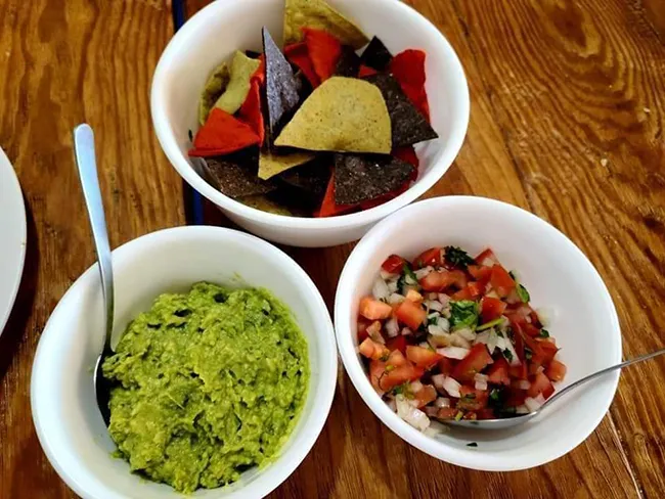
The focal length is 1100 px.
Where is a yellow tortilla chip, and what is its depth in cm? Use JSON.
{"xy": [341, 120], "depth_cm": 54.4}
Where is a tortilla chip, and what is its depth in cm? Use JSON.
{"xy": [278, 86], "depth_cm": 54.4}
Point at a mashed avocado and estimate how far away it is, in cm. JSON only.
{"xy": [206, 386], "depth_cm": 48.6}
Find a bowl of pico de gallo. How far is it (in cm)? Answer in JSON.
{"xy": [476, 331], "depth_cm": 52.2}
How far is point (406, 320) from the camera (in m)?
0.521
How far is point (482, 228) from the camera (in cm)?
54.7
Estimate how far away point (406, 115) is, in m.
0.559
